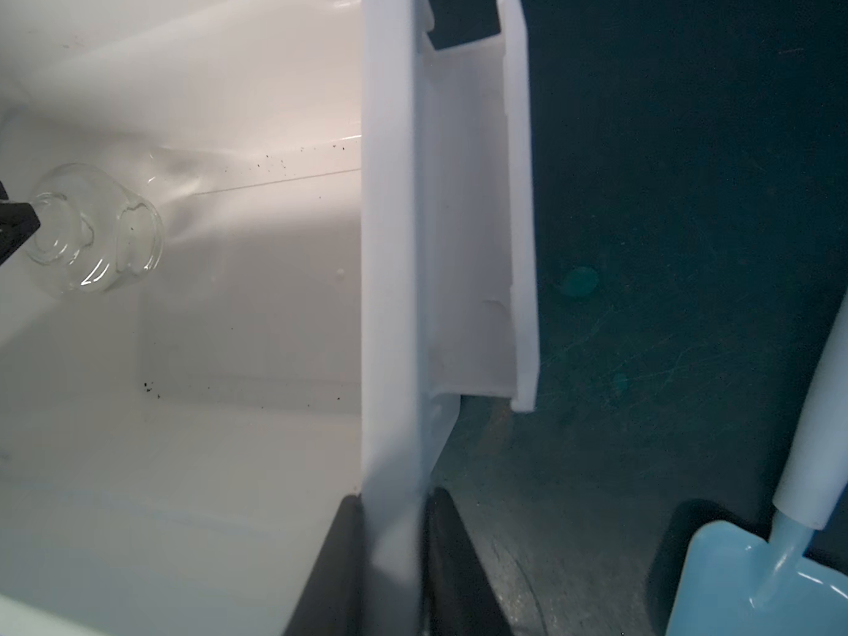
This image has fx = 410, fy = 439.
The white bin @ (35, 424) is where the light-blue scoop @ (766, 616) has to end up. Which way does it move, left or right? Left.
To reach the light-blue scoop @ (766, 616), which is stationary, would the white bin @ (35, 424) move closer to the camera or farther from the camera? Closer.
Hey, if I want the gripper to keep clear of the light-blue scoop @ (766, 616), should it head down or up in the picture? Up.
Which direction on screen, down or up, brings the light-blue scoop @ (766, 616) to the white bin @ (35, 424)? Up.
